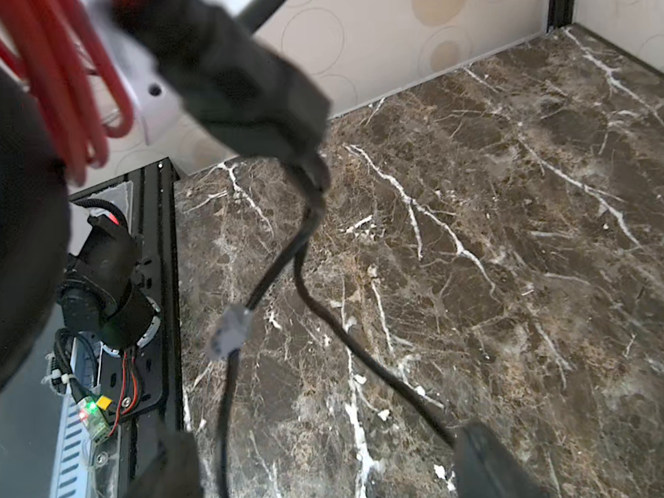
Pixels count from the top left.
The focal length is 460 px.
distance from camera to point (490, 37): 0.79 m
distance from camera to point (387, 394): 0.46 m
distance from camera to point (529, 311): 0.47 m
distance from camera to point (475, 89): 0.69 m
distance from camera to point (137, 280): 0.59 m
distance from camera to point (253, 397): 0.49 m
